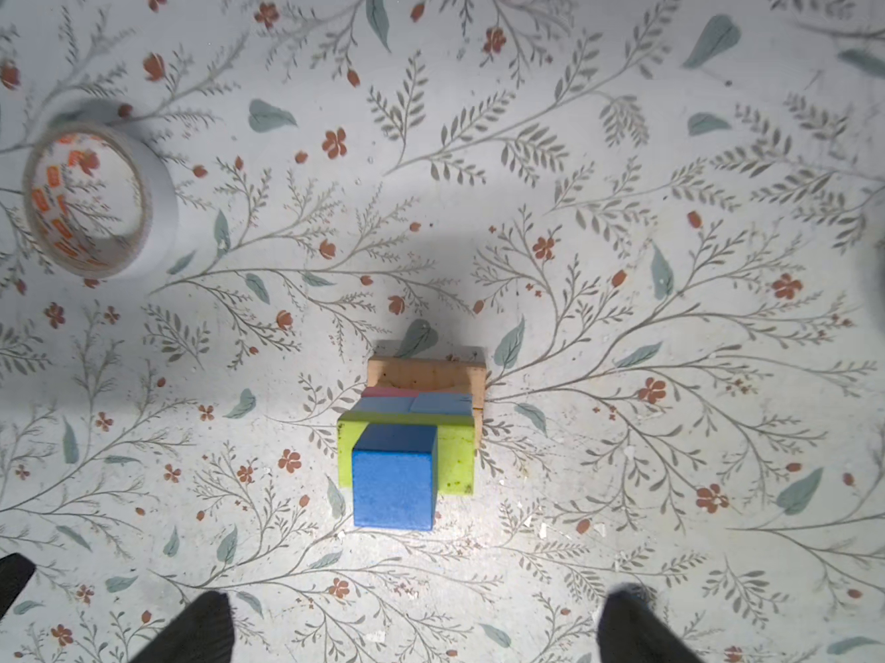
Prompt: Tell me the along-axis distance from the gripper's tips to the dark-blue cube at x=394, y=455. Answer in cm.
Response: 6.9 cm

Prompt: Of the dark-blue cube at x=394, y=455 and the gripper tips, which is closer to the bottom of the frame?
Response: The gripper tips

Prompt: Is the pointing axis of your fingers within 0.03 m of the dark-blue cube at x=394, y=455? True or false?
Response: True

